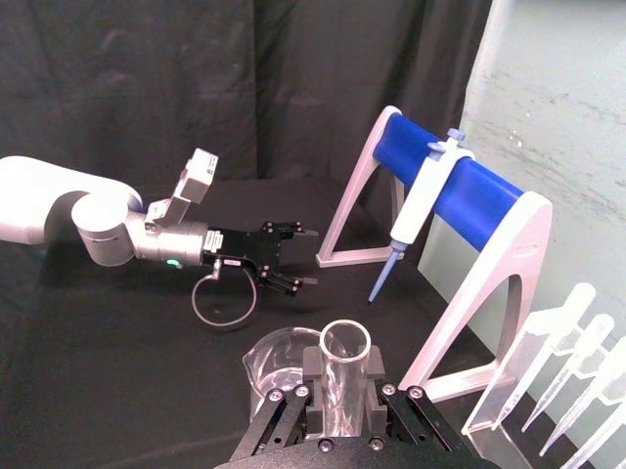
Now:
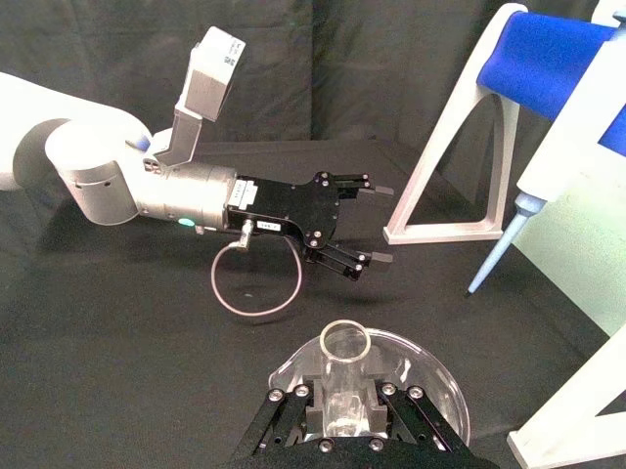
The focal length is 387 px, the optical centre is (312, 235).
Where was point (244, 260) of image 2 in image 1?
[212, 285]
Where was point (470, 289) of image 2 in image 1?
[370, 299]
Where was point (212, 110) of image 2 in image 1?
[198, 197]
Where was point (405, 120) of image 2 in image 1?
[334, 161]
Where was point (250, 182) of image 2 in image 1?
[217, 231]
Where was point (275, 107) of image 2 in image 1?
[226, 154]
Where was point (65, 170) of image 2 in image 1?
[86, 231]
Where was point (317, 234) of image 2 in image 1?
[266, 267]
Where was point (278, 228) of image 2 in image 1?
[238, 263]
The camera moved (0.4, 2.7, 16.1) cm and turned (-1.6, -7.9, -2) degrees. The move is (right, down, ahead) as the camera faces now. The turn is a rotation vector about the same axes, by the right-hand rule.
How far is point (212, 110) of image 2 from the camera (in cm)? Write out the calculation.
Same point in image 1: (198, 197)
Lens distortion: small
Corrected for the turn = (198, 197) rotated by (1.6, 7.9, 2) degrees = (255, 184)
Parallax in y = 184 - 110 = 74 px
Pixels from centre = 184 - 235 = -51 px
Depth = (focal length * move down - pixels from centre * move ahead) / parallax = (387 * 2.7 - (-51) * 16.1) / 74 = (1044.9 - (-821.1)) / 74 = 1866 / 74 = 25.2 cm
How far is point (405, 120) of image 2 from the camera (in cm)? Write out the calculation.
Same point in image 1: (334, 161)
Lens distortion: small
Corrected for the turn = (334, 161) rotated by (1.6, 7.9, 2) degrees = (391, 150)
Parallax in y = 150 - 120 = 30 px
Pixels from centre = 150 - 235 = -85 px
Depth = (focal length * move down - pixels from centre * move ahead) / parallax = (387 * 2.7 - (-85) * 16.1) / 30 = (1044.9 - (-1368.5)) / 30 = 2413.4 / 30 = 80.4 cm
